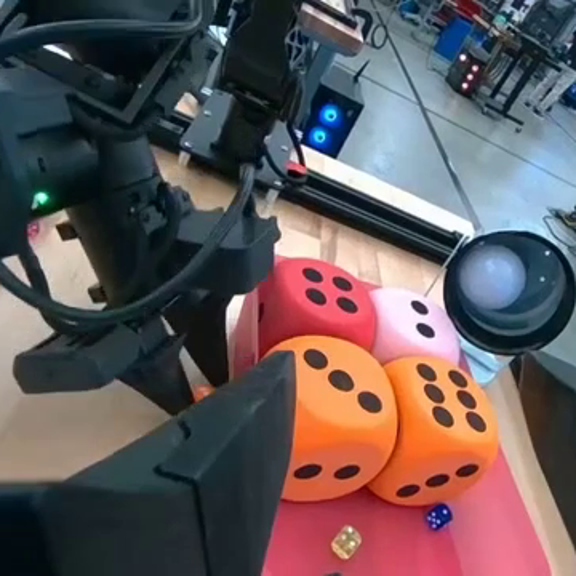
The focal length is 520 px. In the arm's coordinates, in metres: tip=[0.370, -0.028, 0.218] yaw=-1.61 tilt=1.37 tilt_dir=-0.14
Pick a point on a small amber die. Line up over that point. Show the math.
Small amber die: at (346, 543)
Spot straight below the gripper: below the image
Error right in the image ≈ 0.088 m
Error up in the image ≈ 0.106 m
Image right, in the arm's axes = (cos(yaw), sin(yaw)) = (cos(-1.61), sin(-1.61)) = (-0.039, -0.999)
Image up, in the arm's axes = (-sin(yaw), cos(yaw)) = (0.999, -0.039)
Move = error right × image right + error up × image up = 0.088 × (-0.039, -0.999) + 0.106 × (0.999, -0.039) = (0.102, -0.092) m
Target = tip + move = (0.370, -0.028) + (0.102, -0.092) = (0.472, -0.120) m
Length of the move = √(0.102² + (-0.092)²) = 0.137 m
Lined up to begin with (within 0.02 m)? 0.137 ≥ 0.02, so no
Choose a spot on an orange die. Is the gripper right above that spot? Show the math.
Orange die: at (445, 448)
Spot straight below the gripper: below the image
Error right in the image ≈ 0.124 m
Error up in the image ≈ 0.143 m
Image right, in the arm's axes = (cos(yaw), sin(yaw)) = (cos(-1.61), sin(-1.61)) = (-0.039, -0.999)
Image up, in the arm's axes = (-sin(yaw), cos(yaw)) = (0.999, -0.039)
Move = error right × image right + error up × image up = 0.124 × (-0.039, -0.999) + 0.143 × (0.999, -0.039) = (0.138, -0.129) m
Target = tip + move = (0.370, -0.028) + (0.138, -0.129) = (0.508, -0.157) m
Length of the move = √(0.138² + (-0.129)²) = 0.189 m
Lined up (within 0.02 m)? 0.189 ≥ 0.02, so no
